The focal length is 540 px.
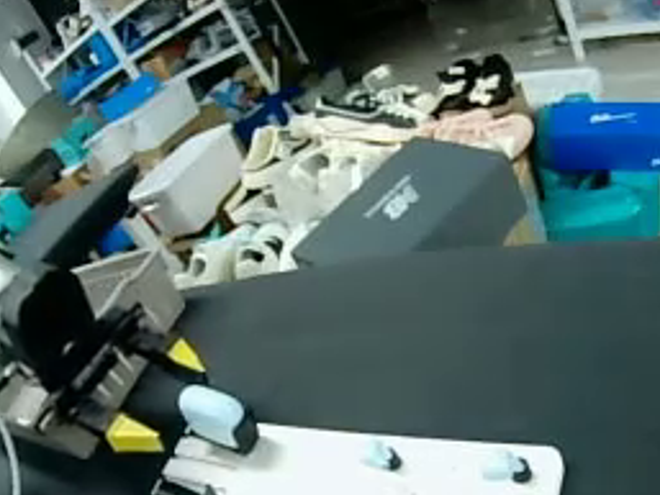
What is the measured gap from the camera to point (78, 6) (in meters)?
4.226

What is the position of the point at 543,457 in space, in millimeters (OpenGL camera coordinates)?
(113, -110, -256)

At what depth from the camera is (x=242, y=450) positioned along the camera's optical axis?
0.353 metres

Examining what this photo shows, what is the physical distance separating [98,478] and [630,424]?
0.447 m

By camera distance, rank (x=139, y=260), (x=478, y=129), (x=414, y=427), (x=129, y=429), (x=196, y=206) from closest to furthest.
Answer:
(x=414, y=427)
(x=129, y=429)
(x=139, y=260)
(x=478, y=129)
(x=196, y=206)

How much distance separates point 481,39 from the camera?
356.9 cm

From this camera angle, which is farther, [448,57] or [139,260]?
[448,57]

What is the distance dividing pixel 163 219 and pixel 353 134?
0.905 m

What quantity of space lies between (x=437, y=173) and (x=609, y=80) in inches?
79.78

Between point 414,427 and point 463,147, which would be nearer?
point 414,427

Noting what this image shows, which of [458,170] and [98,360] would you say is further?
[458,170]

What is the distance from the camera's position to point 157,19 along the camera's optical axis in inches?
149.56

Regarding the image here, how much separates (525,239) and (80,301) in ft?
2.642

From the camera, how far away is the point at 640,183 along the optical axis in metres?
1.119

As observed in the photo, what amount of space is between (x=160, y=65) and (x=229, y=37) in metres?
0.578

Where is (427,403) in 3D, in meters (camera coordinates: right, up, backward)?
(0.063, -0.101, -0.335)

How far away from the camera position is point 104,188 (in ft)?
5.064

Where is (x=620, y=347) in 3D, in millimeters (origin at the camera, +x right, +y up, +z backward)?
(179, -56, -297)

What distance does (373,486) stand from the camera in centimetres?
29.4

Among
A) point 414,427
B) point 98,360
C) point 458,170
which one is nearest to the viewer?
point 414,427

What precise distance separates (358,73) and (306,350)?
3.784 meters

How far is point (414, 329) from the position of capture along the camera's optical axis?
1.310 feet

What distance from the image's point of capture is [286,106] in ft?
11.684
